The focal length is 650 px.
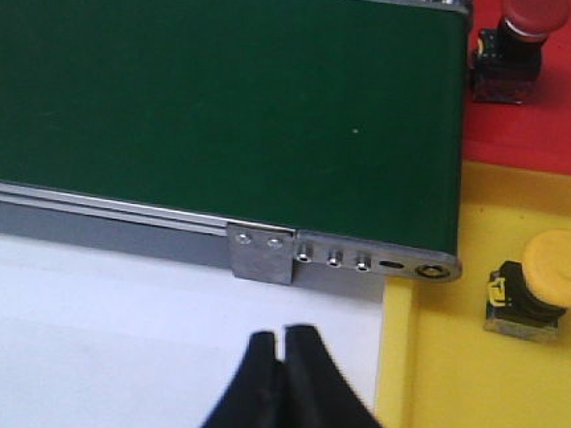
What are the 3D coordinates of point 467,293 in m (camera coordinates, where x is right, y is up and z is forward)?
(0.102, -0.045, 0.372)

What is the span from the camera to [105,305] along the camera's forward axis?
0.365 meters

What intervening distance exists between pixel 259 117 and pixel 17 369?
18.5 cm

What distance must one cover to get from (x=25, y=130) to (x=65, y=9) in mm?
80

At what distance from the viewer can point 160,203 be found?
316mm

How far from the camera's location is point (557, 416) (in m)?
0.342

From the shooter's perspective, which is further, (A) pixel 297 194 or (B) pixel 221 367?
(B) pixel 221 367

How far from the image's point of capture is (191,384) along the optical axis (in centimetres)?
34.7

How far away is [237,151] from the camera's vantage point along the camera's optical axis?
329mm

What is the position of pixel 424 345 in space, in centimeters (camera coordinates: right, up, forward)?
(7.6, -7.1, 35.8)

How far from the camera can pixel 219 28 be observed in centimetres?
36.2

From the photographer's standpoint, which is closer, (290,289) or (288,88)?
(288,88)

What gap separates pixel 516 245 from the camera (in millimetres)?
385

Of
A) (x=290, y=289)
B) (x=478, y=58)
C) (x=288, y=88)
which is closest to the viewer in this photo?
(x=288, y=88)

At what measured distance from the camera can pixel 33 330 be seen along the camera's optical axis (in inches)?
14.08

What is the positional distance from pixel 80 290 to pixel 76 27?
14.7 cm

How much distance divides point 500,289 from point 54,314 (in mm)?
238

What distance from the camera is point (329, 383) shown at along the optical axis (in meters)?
0.092

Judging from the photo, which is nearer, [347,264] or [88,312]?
[347,264]

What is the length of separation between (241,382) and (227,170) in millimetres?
236

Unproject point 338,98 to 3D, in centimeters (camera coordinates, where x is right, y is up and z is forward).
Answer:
(2.8, 6.1, 34.4)

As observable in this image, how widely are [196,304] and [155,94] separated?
11.7cm

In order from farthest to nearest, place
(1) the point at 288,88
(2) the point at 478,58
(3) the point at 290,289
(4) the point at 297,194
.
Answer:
(2) the point at 478,58 > (3) the point at 290,289 > (1) the point at 288,88 > (4) the point at 297,194
